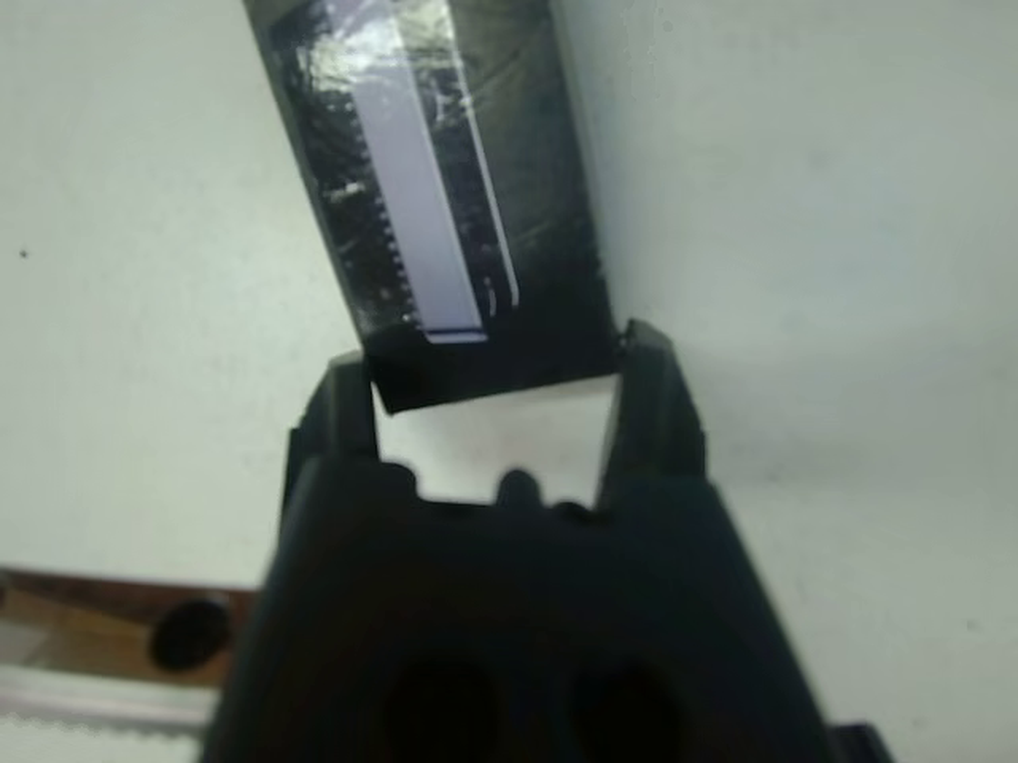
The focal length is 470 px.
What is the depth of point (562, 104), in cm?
8.3
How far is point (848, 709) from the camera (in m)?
0.12
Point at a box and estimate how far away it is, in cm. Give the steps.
Pixel: (425, 110)
Edge pixels: (315, 210), (580, 155)
Span in pixels = sqrt((580 - 315)^2 + (210 - 155)^2) = 271 px
True span ≈ 5.3 cm
Distance = focal length * true span / span in pixels = 470 * 5.3 / 271 = 9.2 cm
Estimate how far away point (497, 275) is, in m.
0.09
